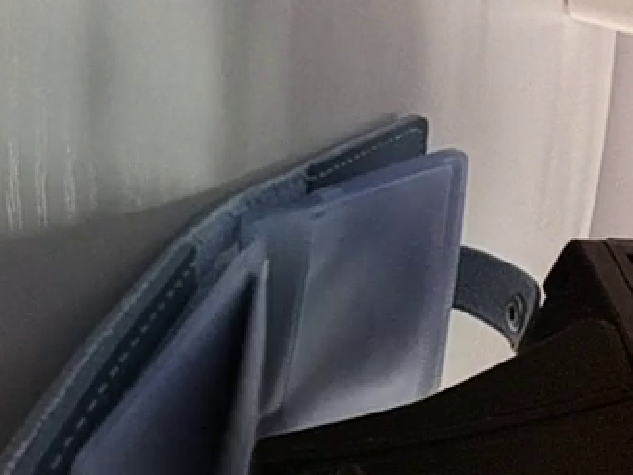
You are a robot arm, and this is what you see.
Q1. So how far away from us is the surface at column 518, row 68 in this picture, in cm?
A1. Around 27.7 cm

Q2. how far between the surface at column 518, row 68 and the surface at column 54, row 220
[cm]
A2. Around 24.3 cm

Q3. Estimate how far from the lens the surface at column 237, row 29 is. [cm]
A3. Around 10.5 cm

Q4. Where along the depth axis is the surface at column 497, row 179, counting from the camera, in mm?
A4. Around 275 mm

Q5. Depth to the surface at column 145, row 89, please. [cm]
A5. Around 9.0 cm

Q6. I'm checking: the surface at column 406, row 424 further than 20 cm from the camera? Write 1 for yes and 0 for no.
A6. 0

